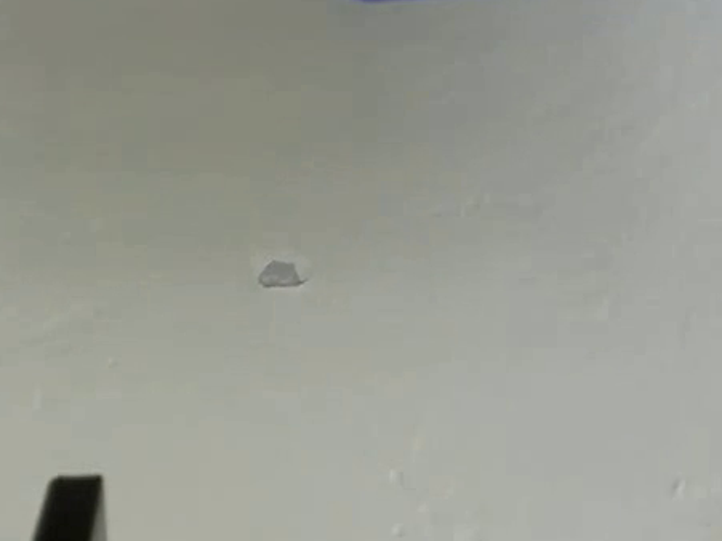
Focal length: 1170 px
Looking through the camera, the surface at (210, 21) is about 39 cm away.
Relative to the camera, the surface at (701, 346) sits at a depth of 37 cm.
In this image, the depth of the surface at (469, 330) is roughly 37 cm.
